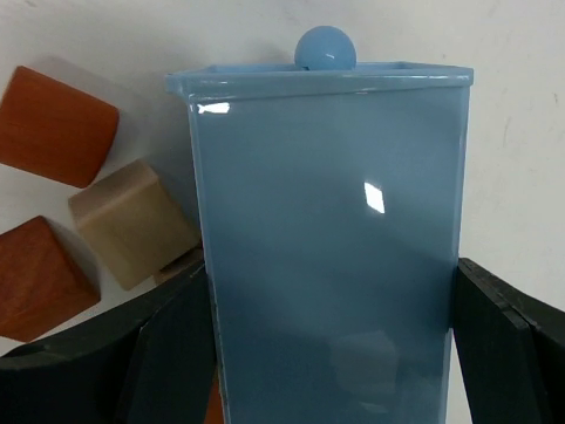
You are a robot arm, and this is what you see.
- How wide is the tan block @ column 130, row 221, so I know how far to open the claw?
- I'd say 2.8 centimetres.
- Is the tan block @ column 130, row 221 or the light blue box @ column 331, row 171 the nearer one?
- Pretty sure it's the light blue box.
